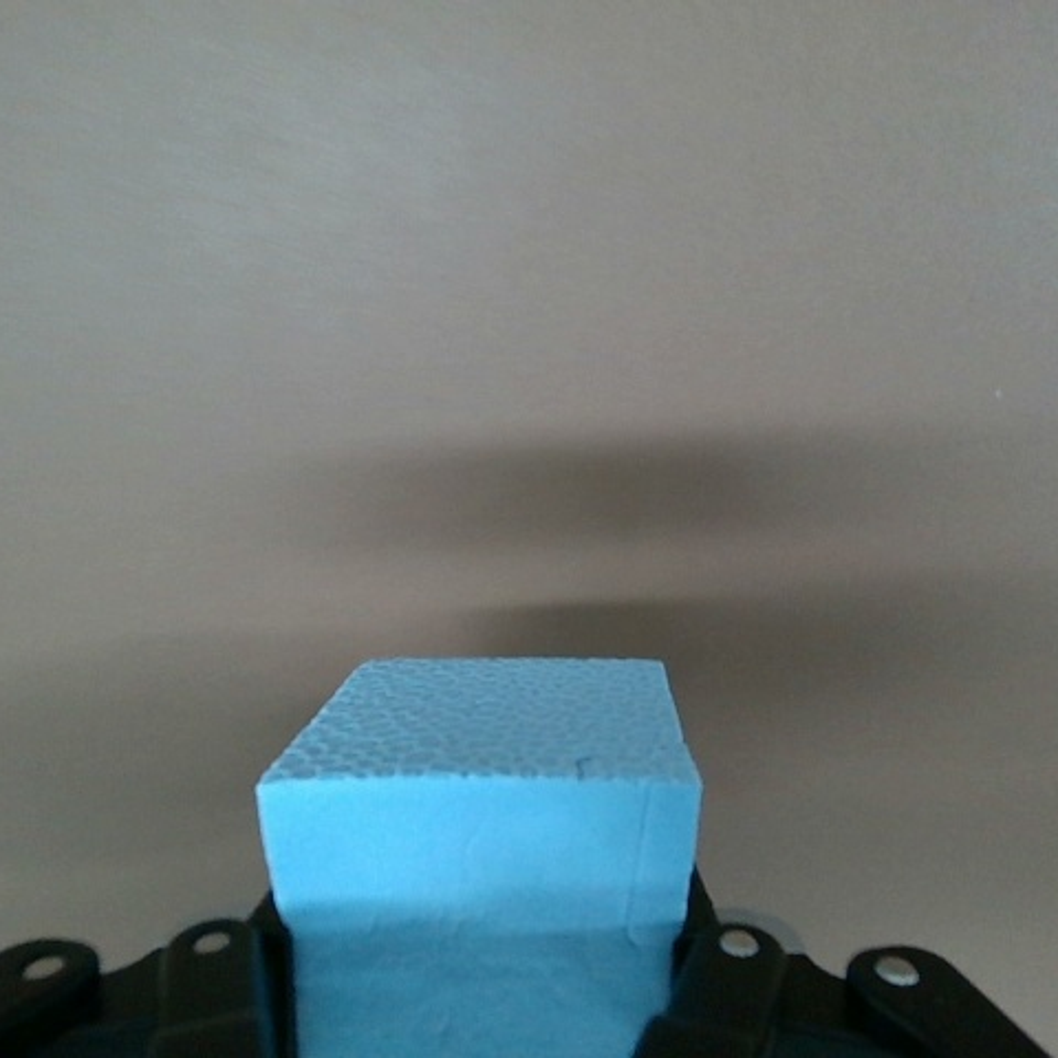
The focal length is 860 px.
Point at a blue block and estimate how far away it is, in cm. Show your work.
Location: (481, 821)
Endpoints: (267, 858), (693, 858)
Apparent size = 693 − 267 = 426 px
Physical size ≈ 6.0 cm
Distance = focal length × physical size / apparent size = 860 × 6.0 / 426 = 12.1 cm
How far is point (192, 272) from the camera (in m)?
0.232
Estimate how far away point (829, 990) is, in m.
0.111
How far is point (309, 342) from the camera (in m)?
0.240
